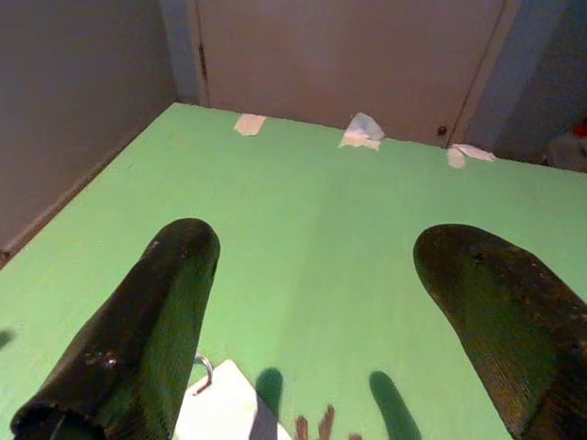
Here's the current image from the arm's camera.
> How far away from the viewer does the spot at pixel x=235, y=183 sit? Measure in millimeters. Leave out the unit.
383
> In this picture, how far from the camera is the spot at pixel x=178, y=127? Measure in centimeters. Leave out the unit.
46
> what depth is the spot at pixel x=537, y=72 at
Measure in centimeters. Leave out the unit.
93
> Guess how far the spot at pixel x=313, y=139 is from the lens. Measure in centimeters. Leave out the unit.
44
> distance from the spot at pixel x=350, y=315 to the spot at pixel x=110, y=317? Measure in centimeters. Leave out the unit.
23
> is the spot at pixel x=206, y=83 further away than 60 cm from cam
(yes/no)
yes
